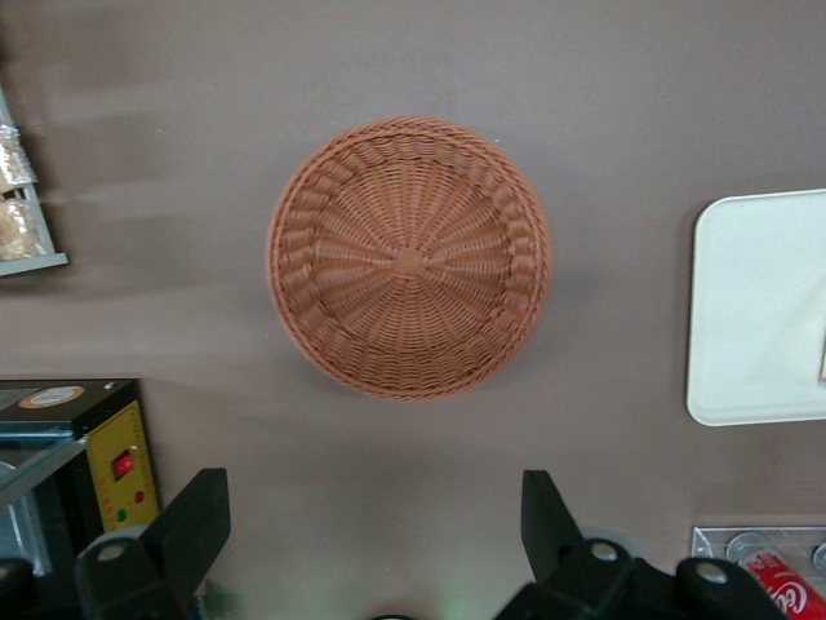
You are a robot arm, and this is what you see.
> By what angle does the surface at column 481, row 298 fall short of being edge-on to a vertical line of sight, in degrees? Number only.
89
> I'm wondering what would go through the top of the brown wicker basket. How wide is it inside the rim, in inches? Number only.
10.8
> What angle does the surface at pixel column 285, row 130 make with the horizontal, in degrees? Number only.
0
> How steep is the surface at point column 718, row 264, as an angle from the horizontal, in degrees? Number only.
1
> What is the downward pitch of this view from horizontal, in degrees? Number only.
76
